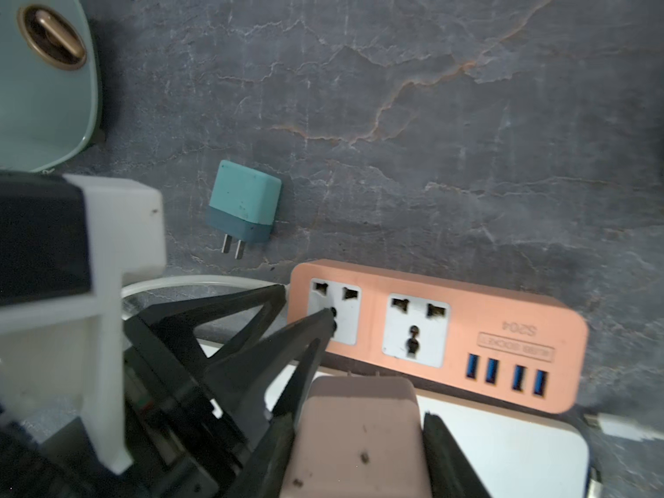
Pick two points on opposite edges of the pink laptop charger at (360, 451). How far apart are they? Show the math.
Actual size ~ 3.8 cm
Edges: (291, 451), (424, 451)
Apparent size = 424 - 291 = 133 px
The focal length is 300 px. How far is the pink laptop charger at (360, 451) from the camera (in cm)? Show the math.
Distance = focal length * actual size / apparent size = 300 * 3.8 / 133 = 8.6 cm
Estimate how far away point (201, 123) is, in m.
0.240
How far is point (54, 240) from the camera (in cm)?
7.7
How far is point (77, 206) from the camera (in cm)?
7.9
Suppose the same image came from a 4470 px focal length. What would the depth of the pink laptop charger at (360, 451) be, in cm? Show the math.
Distance = focal length * actual size / apparent size = 4470 * 3.8 / 133 = 127.7 cm
